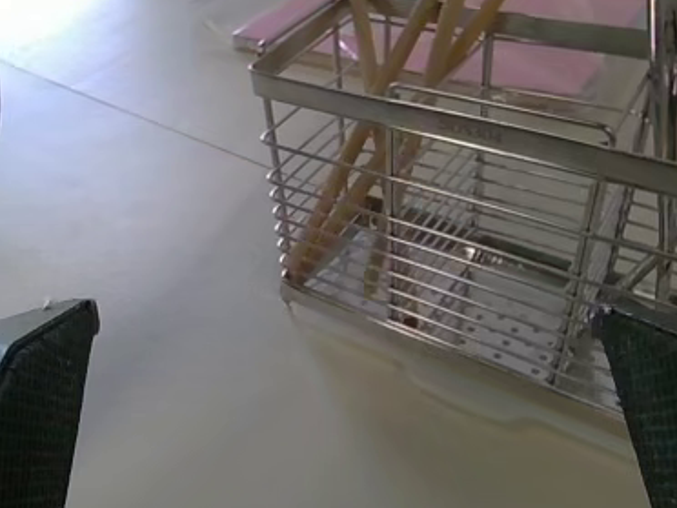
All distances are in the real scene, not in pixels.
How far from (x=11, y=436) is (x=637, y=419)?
0.251 feet

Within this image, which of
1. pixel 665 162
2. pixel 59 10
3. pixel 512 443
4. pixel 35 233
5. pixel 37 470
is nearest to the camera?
pixel 37 470

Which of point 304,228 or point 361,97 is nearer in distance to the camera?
point 361,97

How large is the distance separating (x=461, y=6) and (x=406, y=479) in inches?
7.55

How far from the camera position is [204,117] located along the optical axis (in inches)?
21.38

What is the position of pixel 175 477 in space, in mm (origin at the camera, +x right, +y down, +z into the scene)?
(-70, 97, 302)

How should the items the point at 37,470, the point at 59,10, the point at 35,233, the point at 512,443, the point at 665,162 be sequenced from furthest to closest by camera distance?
the point at 59,10 → the point at 35,233 → the point at 512,443 → the point at 665,162 → the point at 37,470

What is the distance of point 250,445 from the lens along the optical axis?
0.314 meters

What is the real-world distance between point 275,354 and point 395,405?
0.216ft

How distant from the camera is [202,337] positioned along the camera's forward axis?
36.5 centimetres

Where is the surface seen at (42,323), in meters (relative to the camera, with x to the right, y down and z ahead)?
(-0.035, 0.008, 0.082)

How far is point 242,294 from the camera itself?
15.35 inches

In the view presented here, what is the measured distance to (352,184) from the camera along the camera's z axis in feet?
1.139

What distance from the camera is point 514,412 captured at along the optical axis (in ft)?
1.055

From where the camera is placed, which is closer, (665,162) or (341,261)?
(665,162)

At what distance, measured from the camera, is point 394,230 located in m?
0.334

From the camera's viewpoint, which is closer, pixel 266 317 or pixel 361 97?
pixel 361 97

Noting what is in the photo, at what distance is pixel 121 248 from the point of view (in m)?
0.425

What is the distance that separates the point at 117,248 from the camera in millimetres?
426

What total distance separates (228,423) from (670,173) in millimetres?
205

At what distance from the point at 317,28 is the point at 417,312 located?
145mm

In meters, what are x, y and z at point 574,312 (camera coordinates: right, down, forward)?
(0.087, 0.022, 0.282)

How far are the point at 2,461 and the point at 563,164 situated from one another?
0.660ft
